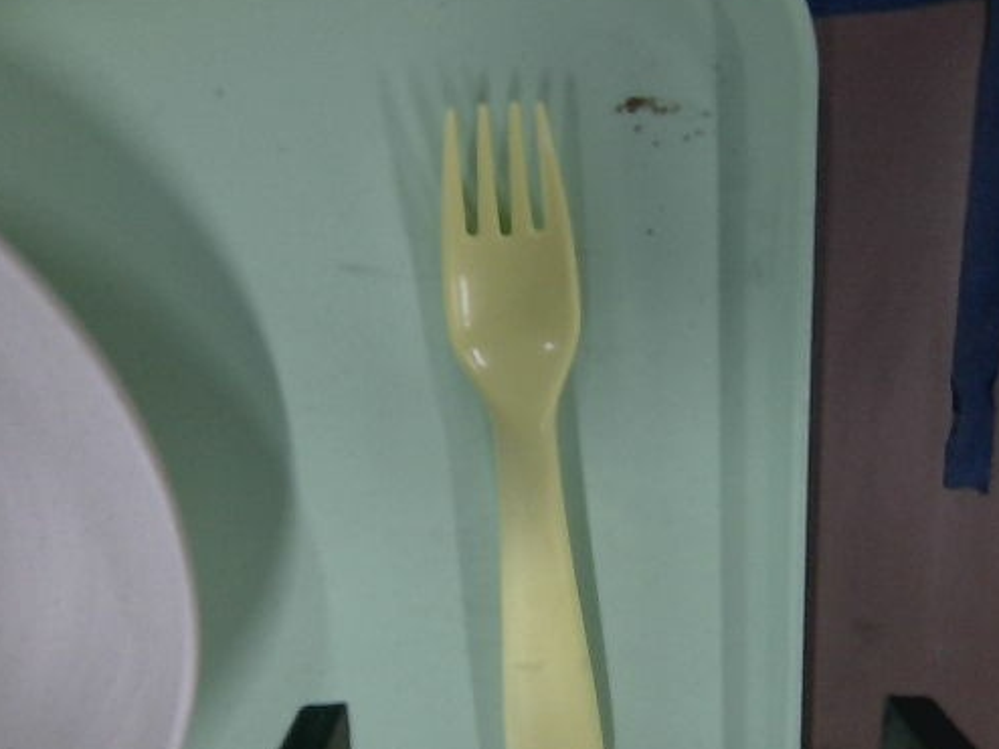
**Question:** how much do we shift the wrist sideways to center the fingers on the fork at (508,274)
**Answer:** Approximately 1.8 cm left.

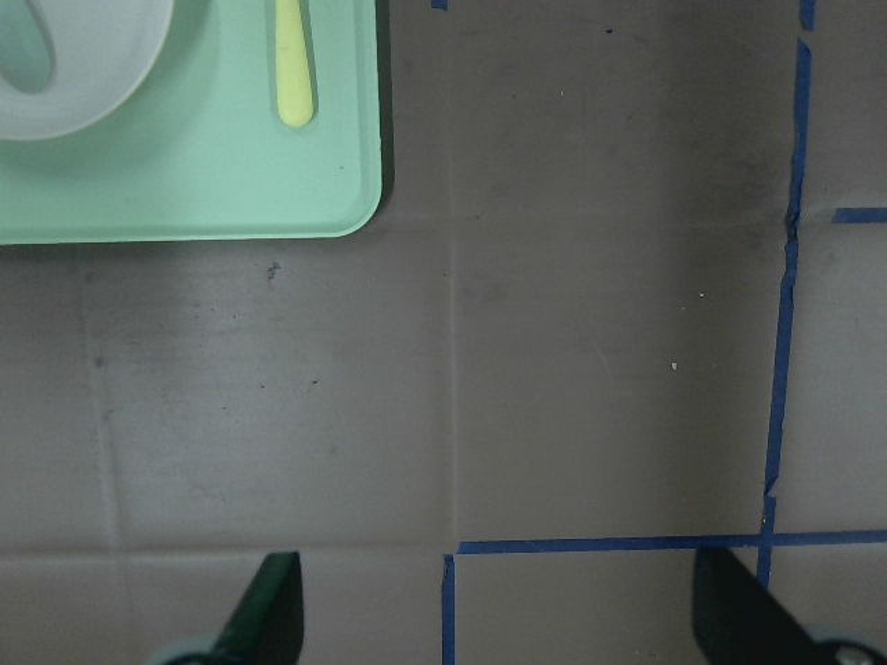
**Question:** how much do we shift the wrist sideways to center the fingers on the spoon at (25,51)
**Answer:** Approximately 28.0 cm left.

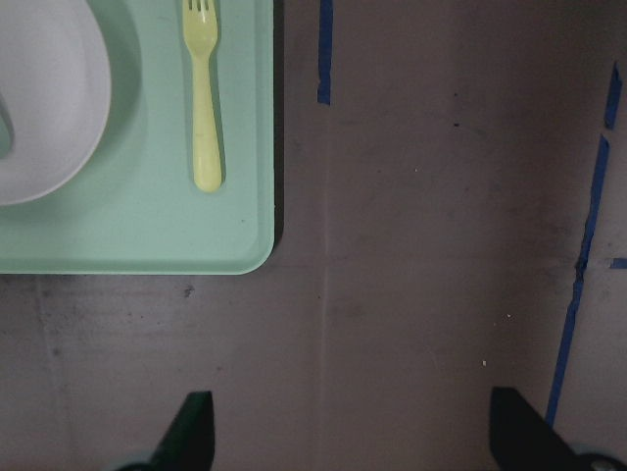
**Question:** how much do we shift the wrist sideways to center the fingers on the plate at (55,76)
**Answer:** Approximately 21.3 cm left.

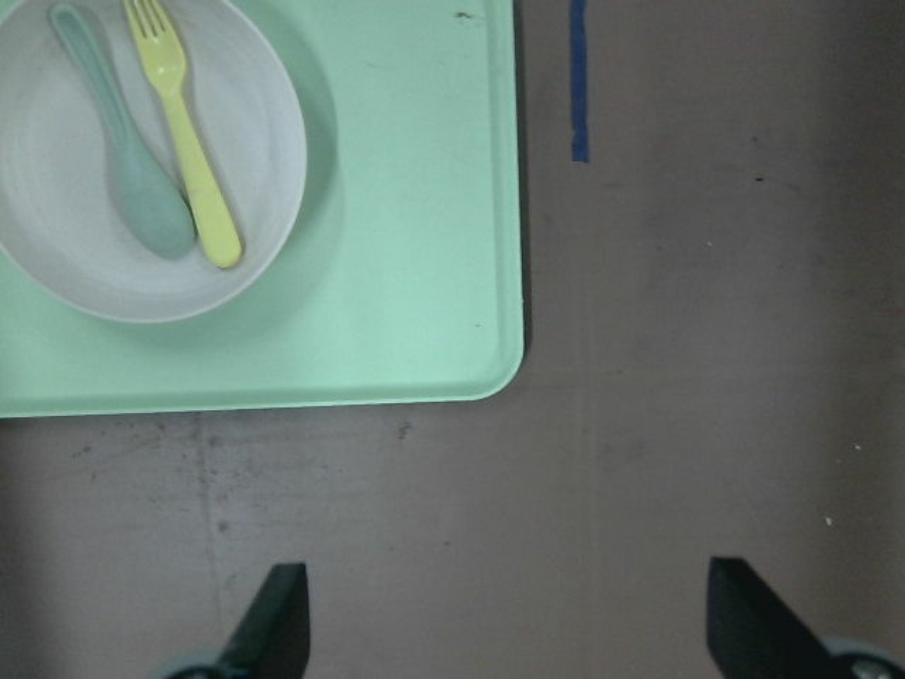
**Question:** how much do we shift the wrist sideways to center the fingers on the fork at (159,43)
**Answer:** Approximately 18.6 cm left.

